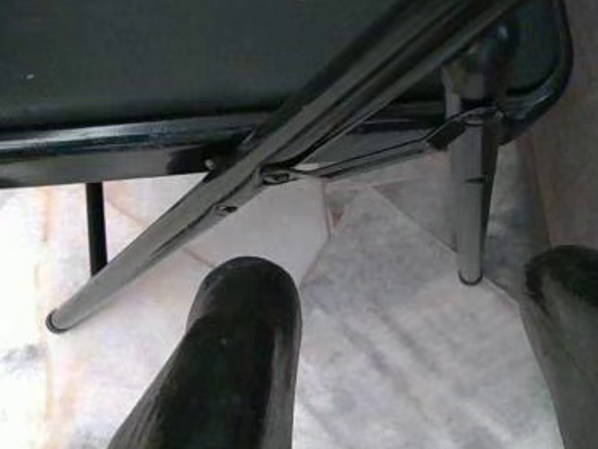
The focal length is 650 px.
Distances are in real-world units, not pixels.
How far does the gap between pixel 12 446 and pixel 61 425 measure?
53mm

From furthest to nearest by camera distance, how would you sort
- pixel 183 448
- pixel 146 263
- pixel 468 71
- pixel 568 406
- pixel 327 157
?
pixel 146 263, pixel 327 157, pixel 468 71, pixel 568 406, pixel 183 448

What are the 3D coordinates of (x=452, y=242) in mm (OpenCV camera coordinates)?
(168, 21, 703)

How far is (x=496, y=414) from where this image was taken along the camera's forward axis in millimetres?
657

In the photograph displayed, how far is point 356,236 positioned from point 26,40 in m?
0.45

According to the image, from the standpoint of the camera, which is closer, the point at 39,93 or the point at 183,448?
the point at 183,448

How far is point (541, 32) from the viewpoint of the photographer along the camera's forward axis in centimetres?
33.9

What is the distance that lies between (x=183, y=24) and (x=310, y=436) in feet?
1.54

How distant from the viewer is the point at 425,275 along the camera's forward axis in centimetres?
69.6

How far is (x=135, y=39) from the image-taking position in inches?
12.17

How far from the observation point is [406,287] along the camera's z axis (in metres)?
0.69

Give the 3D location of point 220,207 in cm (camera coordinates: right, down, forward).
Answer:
(-3.9, -0.8, 33.0)

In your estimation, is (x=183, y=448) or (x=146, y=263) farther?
(x=146, y=263)

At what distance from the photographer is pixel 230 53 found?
0.31 m

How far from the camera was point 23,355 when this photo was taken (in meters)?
0.68

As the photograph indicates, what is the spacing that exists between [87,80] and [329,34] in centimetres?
11.3

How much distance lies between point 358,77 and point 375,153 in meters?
0.08

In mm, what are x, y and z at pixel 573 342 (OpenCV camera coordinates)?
(36, 16, 83)

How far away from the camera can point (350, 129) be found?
0.803ft

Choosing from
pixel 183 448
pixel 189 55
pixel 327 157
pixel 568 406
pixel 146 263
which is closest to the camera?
pixel 183 448

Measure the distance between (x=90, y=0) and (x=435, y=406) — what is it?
513 mm

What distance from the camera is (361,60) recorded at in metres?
0.21

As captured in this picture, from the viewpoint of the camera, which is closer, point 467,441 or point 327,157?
point 327,157
